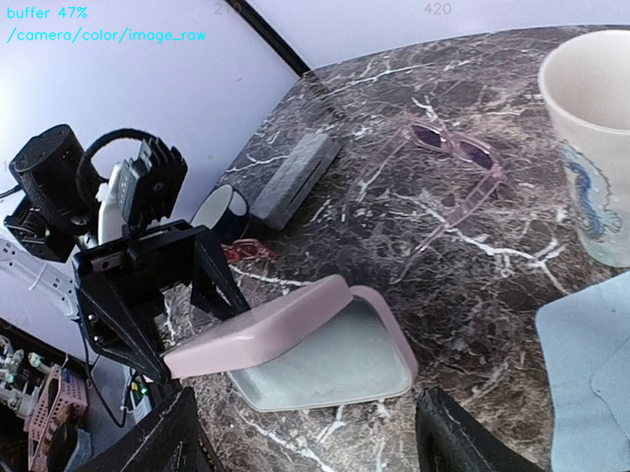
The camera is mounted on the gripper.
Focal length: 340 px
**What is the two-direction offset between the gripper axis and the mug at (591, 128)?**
Right by 124 mm, up by 85 mm

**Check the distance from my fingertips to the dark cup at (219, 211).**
Roughly 441 mm

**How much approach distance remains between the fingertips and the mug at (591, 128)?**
Roughly 54 mm

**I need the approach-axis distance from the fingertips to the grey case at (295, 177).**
Roughly 396 mm

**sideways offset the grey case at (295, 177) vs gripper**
Left by 16 mm

